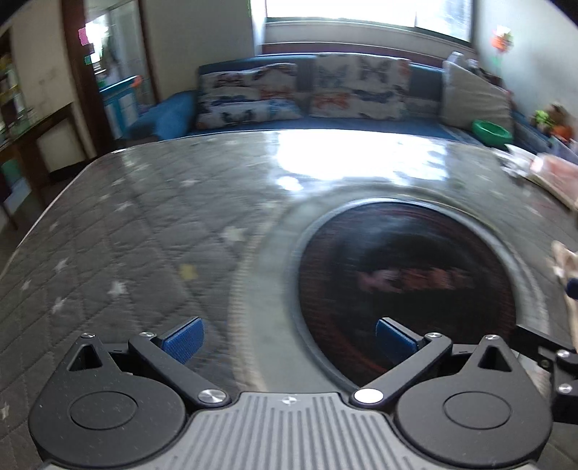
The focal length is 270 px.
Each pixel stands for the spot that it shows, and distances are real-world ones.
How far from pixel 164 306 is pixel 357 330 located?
0.157 metres

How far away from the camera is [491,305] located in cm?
19.1

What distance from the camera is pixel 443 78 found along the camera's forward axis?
4.291 ft

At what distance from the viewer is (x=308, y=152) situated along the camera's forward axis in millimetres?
384

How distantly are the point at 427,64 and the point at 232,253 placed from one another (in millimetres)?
2256

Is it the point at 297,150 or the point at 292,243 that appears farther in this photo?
the point at 297,150

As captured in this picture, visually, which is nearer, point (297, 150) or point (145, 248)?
point (145, 248)

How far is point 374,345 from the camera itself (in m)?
0.180

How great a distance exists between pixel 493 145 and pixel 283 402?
175.0 centimetres

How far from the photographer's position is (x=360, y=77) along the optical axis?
4.338 feet

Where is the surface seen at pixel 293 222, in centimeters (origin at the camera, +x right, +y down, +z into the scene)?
(0.3, -3.3, 27.4)

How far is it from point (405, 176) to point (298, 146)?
0.566 ft

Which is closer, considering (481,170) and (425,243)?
(425,243)

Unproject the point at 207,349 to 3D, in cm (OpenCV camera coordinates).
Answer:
(-6.0, 6.9, 18.1)

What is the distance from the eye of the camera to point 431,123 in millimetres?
1391

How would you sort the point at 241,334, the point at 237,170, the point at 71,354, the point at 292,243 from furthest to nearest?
the point at 237,170, the point at 292,243, the point at 241,334, the point at 71,354

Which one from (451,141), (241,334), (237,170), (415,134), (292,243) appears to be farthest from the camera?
(415,134)

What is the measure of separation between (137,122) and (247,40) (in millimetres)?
951

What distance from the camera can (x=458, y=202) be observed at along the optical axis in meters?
0.293

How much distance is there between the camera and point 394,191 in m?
0.308

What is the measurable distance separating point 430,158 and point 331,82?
1.323 metres

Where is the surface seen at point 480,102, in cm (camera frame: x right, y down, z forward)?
(127.4, -102.5, 123.7)

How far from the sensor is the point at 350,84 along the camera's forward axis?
1350 millimetres
